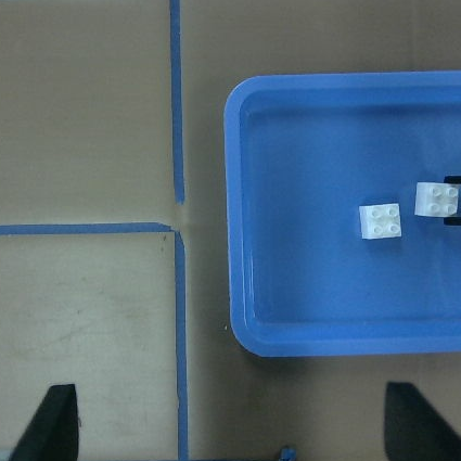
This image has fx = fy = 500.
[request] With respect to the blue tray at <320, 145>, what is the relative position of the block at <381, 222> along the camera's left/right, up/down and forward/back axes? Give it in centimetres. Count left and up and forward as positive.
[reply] (-5.2, -7.6, -2.1)
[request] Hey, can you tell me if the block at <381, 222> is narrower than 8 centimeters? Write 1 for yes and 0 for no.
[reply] 1
